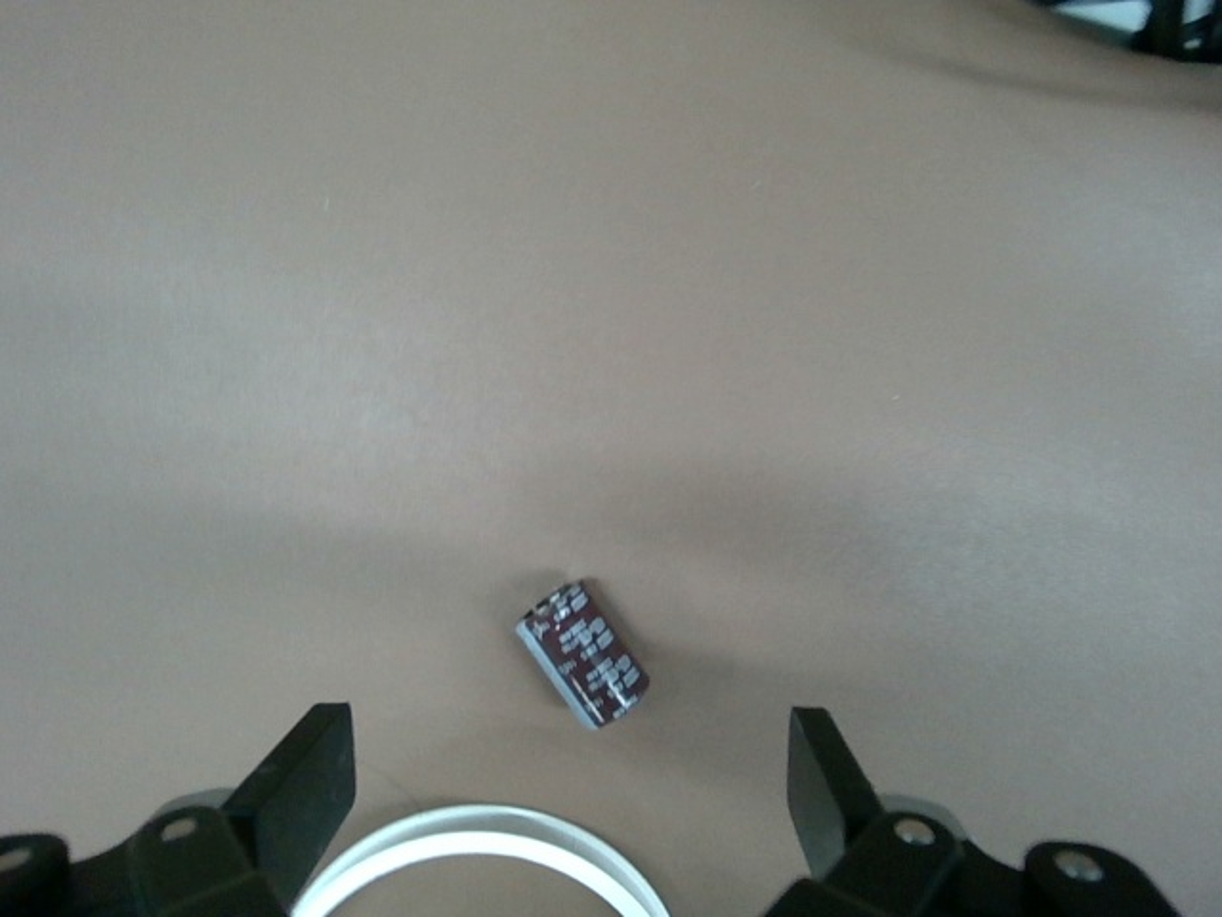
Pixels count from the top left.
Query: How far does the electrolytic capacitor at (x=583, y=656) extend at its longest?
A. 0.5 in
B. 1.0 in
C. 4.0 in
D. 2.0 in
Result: D. 2.0 in
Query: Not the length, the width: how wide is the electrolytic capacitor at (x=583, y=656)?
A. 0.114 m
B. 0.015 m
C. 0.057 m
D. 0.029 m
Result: D. 0.029 m
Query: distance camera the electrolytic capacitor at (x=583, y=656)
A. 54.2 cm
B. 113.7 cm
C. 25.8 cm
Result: C. 25.8 cm
